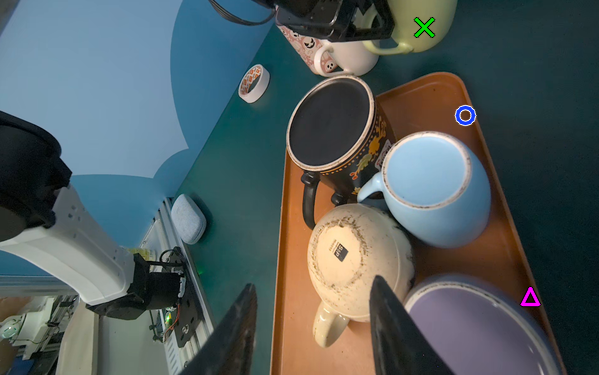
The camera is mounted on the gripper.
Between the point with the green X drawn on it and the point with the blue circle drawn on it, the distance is 101 millimetres.
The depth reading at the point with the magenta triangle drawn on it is 173 millimetres.
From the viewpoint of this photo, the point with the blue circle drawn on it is 235 millimetres away.
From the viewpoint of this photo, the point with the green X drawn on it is 205 millimetres away.
